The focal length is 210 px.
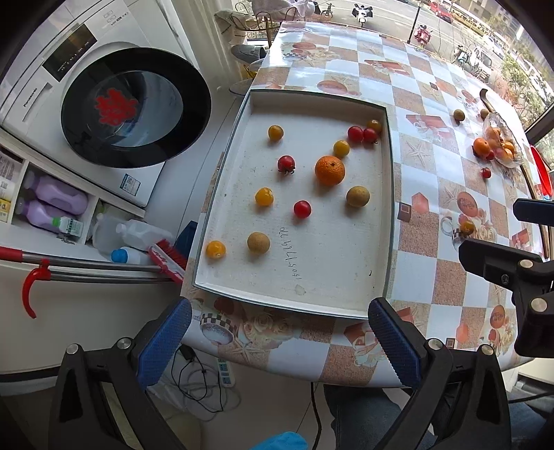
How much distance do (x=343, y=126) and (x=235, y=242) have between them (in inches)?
8.92

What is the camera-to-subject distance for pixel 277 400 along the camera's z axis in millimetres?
693

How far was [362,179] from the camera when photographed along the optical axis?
259 millimetres

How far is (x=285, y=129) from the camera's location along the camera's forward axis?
283 millimetres

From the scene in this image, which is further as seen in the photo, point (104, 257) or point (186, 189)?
point (186, 189)

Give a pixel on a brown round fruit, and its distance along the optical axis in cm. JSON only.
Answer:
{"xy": [357, 196], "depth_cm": 23.4}

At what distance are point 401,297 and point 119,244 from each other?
90.9 cm

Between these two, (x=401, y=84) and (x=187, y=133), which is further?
(x=187, y=133)

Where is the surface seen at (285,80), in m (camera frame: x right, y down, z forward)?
(0.011, -0.283, 0.311)

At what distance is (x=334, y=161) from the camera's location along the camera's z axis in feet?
0.77

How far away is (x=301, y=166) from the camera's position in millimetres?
268

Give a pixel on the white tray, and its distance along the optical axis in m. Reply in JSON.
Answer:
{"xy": [341, 277], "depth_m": 0.238}

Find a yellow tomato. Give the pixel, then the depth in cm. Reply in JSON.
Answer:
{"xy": [215, 249], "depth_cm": 24.0}

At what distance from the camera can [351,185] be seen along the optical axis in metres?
0.26

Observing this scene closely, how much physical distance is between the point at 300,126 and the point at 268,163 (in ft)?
0.26

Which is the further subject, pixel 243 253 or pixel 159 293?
pixel 159 293

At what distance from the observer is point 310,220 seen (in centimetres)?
25.3

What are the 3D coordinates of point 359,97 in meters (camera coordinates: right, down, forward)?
(0.138, -0.240, 0.291)

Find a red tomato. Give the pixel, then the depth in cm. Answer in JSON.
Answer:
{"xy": [302, 208], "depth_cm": 24.0}

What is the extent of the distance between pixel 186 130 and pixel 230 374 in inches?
36.15

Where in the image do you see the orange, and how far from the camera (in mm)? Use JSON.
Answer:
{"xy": [330, 170], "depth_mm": 232}

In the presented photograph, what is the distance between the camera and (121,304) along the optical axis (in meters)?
0.46
